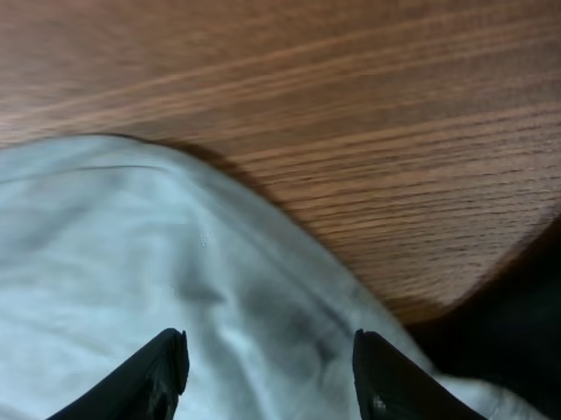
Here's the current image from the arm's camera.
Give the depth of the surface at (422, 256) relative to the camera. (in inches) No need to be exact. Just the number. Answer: 5
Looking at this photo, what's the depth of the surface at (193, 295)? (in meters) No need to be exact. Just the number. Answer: 0.12
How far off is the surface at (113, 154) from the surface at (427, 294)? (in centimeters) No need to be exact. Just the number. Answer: 11
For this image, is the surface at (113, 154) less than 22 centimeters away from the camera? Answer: yep
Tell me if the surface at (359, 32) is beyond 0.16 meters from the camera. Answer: nope
